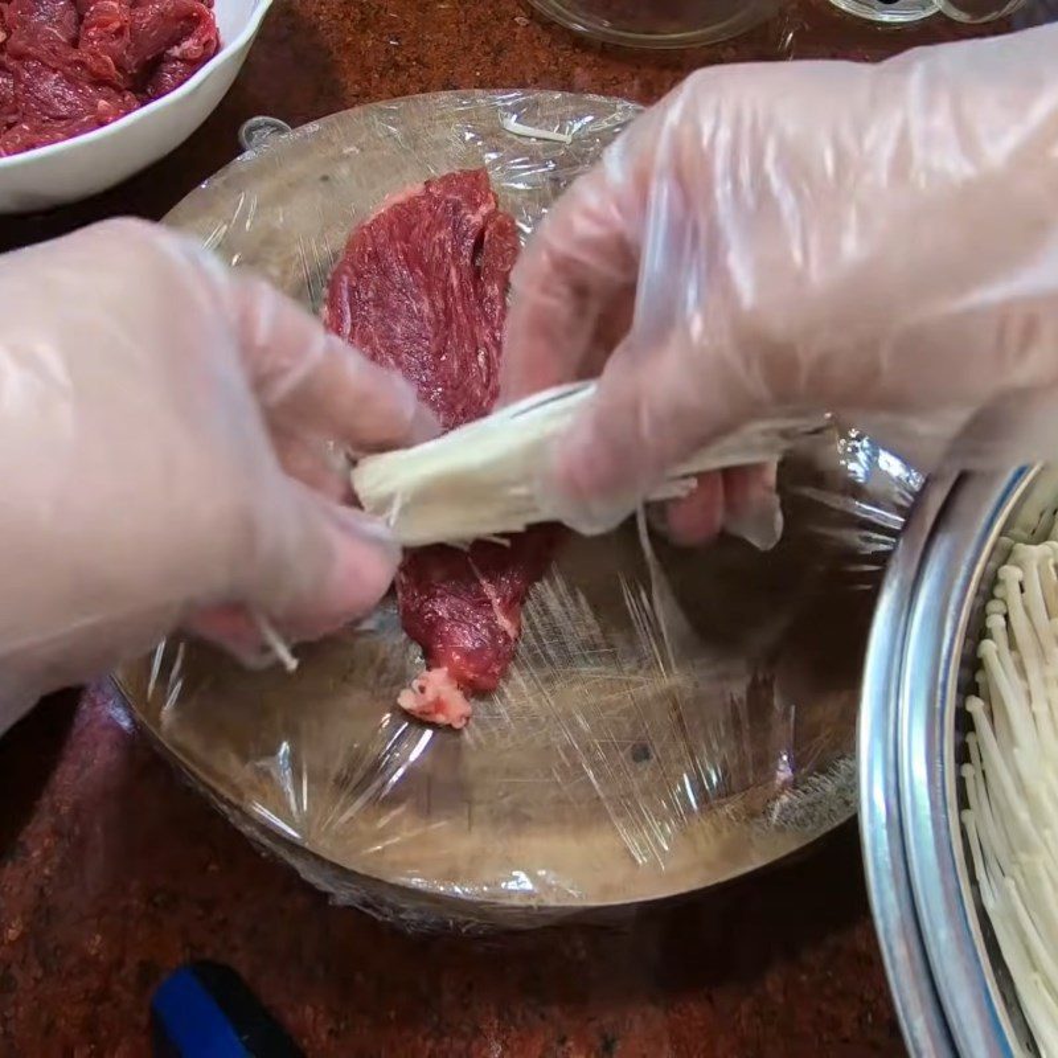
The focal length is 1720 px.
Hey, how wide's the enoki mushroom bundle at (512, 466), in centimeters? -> Best guess: 3.7 cm.
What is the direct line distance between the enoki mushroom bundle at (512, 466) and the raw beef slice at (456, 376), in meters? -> Close to 0.066 m.
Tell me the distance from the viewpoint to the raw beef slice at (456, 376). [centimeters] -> I'd say 57.4 cm.
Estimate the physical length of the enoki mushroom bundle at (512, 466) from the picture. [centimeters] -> I'd guess 14.5 cm.
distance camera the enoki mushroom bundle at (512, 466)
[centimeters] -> Around 52.0 cm.
